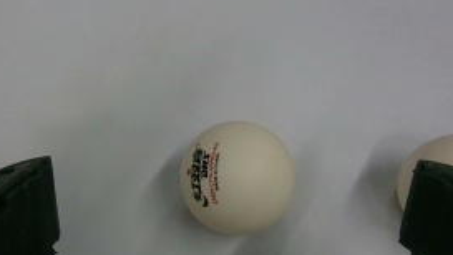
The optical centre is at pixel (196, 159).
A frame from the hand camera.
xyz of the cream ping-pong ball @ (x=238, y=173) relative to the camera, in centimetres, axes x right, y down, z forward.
(1.3, 0.4, 11.0)
